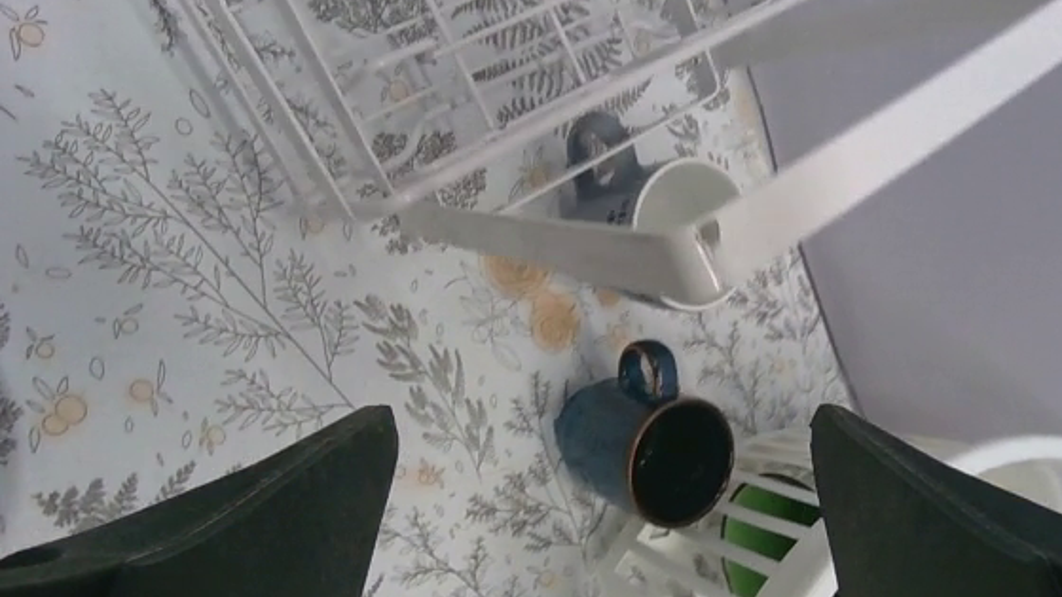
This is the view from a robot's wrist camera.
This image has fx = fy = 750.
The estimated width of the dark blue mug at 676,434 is 0.084 m.
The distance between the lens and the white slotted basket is 0.325 m.
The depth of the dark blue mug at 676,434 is 0.381 m.
